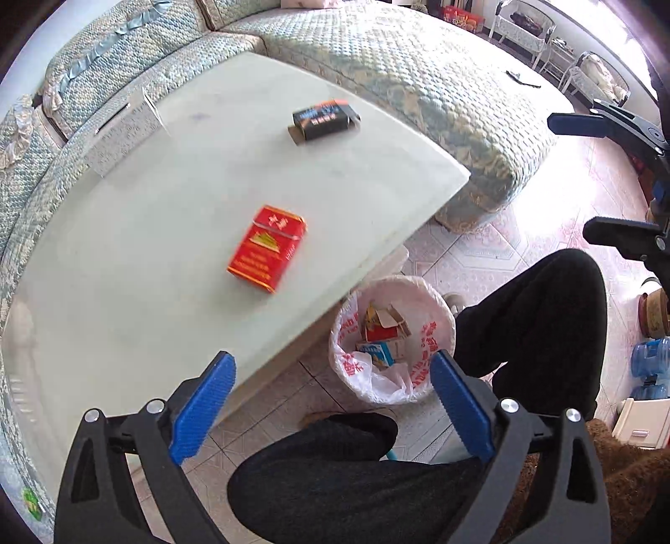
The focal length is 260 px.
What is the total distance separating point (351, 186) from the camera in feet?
1.013

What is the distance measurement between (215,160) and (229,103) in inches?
6.56

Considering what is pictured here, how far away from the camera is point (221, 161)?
13.15 inches

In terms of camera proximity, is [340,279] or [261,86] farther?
[261,86]

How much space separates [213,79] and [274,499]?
2.617 feet

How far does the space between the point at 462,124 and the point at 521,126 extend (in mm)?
192

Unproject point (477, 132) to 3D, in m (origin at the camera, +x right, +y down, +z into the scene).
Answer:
(0.310, -0.318, 0.417)

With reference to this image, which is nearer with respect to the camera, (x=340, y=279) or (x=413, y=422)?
(x=340, y=279)

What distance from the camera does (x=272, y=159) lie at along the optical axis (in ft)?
1.075

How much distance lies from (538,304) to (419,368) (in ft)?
0.992

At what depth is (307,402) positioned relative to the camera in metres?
0.672

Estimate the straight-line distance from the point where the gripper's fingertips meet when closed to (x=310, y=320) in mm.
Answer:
139

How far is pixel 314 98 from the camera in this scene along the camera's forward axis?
0.368m

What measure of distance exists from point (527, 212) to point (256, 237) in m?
1.072

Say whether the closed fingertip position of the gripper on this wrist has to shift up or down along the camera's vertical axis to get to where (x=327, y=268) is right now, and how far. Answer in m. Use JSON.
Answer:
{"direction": "up", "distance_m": 0.049}

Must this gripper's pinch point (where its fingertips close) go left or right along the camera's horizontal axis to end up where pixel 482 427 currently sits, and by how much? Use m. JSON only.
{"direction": "right", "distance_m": 0.047}

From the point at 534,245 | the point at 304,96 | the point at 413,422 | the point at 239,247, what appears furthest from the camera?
the point at 534,245

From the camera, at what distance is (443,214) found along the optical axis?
25.98 inches

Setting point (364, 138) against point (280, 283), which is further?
point (364, 138)

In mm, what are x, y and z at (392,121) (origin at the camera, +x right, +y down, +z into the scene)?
(96, -253, 344)

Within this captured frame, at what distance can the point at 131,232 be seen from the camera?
0.311 meters

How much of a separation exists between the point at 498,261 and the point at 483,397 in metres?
0.877

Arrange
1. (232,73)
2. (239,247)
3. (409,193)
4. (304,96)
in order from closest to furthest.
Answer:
(239,247) < (409,193) < (304,96) < (232,73)

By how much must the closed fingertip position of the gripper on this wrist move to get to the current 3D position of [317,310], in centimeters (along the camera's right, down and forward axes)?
(-1.5, -0.4, 14.0)

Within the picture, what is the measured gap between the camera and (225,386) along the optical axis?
97 mm

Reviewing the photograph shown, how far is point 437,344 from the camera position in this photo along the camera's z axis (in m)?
0.537

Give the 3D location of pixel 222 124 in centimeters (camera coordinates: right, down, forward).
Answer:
(-19.3, -27.6, 36.2)
